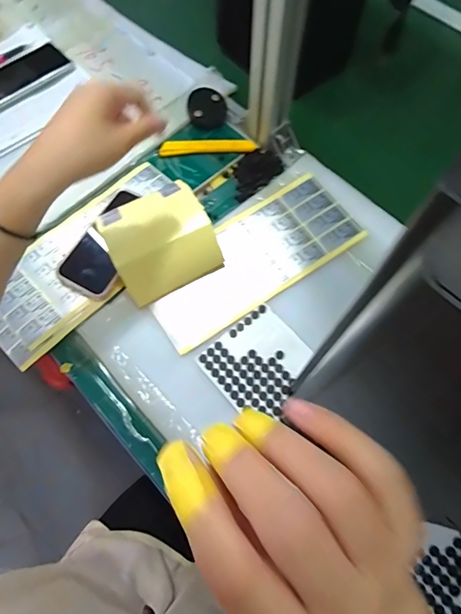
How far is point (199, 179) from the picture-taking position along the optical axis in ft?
1.85

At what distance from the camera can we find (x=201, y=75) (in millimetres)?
612

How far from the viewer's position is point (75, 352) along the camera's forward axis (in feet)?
1.56

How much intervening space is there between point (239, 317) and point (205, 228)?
0.11 meters

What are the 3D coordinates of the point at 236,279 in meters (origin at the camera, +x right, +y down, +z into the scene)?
(0.007, -0.035, 0.500)

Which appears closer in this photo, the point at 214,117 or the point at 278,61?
the point at 278,61

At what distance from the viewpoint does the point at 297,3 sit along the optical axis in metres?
0.41

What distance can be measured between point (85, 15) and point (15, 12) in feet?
0.44

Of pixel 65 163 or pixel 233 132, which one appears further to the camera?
pixel 233 132

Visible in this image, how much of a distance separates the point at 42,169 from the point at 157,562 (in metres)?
0.44

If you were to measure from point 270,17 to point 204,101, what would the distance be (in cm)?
18.8

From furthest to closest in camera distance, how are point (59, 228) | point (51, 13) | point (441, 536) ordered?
point (51, 13)
point (59, 228)
point (441, 536)

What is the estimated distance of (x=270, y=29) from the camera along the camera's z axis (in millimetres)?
434

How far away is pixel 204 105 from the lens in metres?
0.60

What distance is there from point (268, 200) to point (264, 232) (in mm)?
50

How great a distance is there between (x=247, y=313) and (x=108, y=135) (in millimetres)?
241

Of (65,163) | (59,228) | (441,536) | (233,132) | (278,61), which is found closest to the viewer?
(65,163)

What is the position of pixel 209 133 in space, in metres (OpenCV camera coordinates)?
(-0.031, -0.258, 0.599)

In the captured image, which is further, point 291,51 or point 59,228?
point 59,228

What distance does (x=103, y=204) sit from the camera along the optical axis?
0.54 metres

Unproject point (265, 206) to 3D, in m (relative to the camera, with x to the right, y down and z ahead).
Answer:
(0.046, -0.133, 0.536)

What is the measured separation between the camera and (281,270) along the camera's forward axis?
500 mm

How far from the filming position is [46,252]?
0.52 meters
